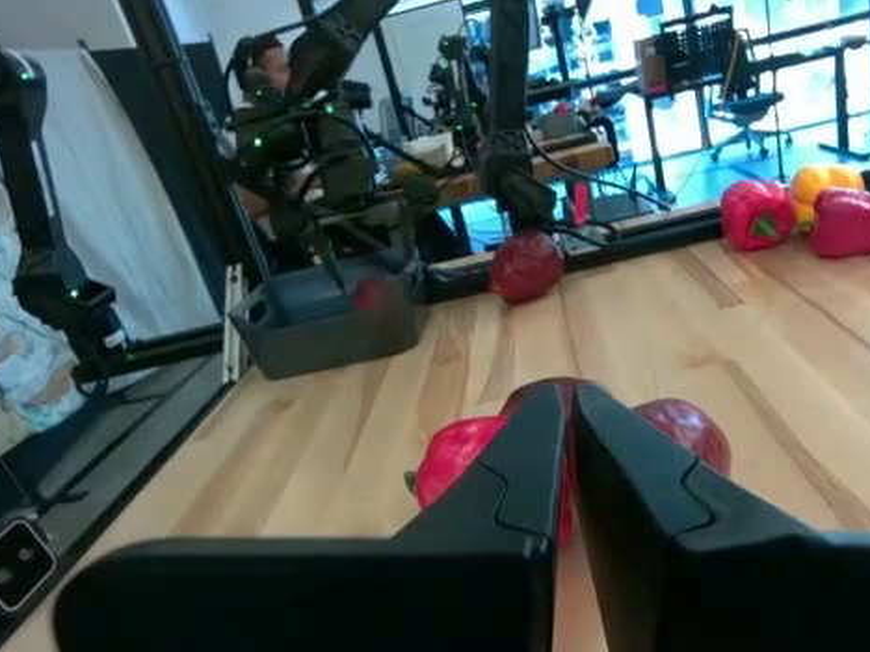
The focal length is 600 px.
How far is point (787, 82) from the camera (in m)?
3.894
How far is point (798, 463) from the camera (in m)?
0.350
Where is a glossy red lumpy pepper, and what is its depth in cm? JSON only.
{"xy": [461, 439], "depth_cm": 34.4}
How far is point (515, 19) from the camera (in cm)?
66.5
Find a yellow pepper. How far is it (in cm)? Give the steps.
Position in the image: (817, 177)
Edges: (795, 208), (845, 167)
Span in pixels = √((845 − 795)² + (208 − 167)²) = 65 px
Physical span ≈ 6.9 cm
Distance = focal length × physical span ÷ span in pixels = 600 × 6.9 ÷ 65 = 63.7 cm
